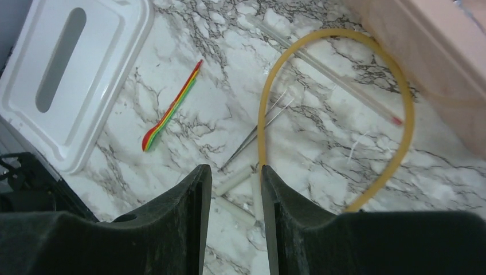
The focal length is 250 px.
Sweeping a sheet leftward across the whole view, which ends up covered last: the white lid at (83,35) or the curved tan rubber tube at (326,32)?
=> the white lid
If the gripper closed right now aiming at the curved tan rubber tube at (326,32), on which side of the gripper, from the camera's view, would the curved tan rubber tube at (326,32) be left behind, left or right?
=> right
